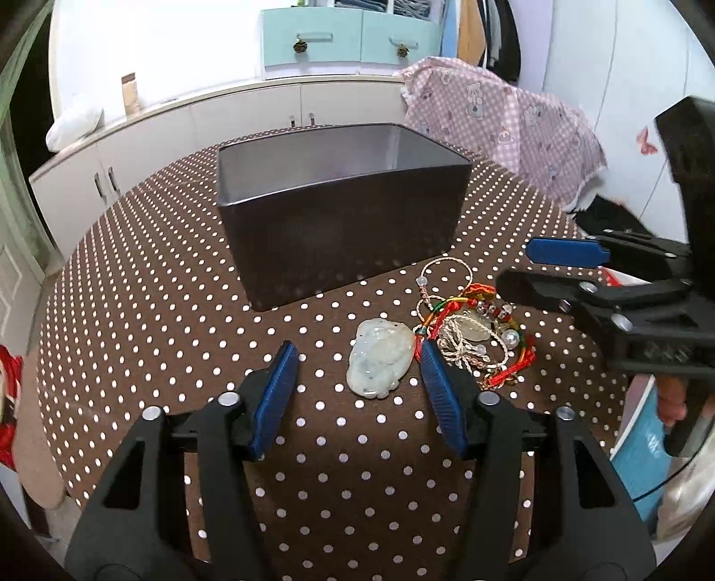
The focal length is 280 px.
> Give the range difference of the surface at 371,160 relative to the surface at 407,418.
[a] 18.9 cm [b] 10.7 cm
b
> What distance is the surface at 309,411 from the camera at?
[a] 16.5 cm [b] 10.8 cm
b
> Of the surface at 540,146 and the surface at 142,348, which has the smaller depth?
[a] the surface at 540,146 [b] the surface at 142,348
b
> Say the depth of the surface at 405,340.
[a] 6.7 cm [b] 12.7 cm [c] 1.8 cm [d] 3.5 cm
b
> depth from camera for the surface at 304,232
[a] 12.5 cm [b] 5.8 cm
a
